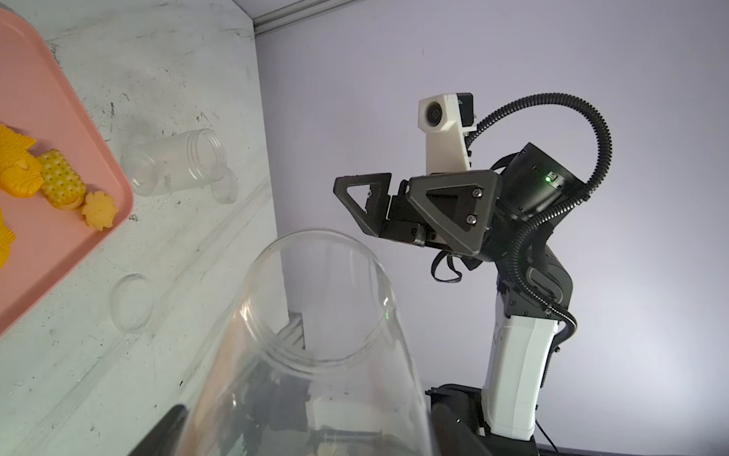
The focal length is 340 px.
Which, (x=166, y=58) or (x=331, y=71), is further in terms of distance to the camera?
(x=331, y=71)

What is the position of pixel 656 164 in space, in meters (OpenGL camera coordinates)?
(0.538, 0.110, -0.726)

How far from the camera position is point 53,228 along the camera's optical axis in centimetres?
30.4

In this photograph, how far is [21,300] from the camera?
27.0 centimetres

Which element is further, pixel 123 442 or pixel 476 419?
pixel 476 419

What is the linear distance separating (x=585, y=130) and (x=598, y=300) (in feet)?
1.051

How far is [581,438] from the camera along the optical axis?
2.616 ft

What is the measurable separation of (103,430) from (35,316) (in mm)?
149

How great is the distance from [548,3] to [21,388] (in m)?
0.995

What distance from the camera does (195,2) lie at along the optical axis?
579 millimetres

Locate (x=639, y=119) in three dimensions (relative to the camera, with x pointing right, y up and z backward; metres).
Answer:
(0.508, 0.191, -0.725)

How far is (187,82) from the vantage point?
537 mm

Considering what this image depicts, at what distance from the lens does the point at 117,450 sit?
352mm

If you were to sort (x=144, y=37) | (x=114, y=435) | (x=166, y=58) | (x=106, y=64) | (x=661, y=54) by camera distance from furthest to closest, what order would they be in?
(x=661, y=54) > (x=166, y=58) > (x=144, y=37) > (x=106, y=64) > (x=114, y=435)

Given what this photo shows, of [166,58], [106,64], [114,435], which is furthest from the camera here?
[166,58]

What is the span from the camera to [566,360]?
2.585ft

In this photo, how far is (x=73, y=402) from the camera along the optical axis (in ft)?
1.018

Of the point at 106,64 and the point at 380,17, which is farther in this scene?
the point at 380,17

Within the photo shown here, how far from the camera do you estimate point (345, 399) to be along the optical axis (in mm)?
76

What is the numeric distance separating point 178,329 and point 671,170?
2.990 ft

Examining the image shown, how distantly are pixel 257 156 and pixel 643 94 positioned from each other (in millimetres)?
768

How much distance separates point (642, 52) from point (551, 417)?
0.706 m

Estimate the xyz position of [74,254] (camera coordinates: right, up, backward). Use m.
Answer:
(-0.316, -0.027, -0.321)
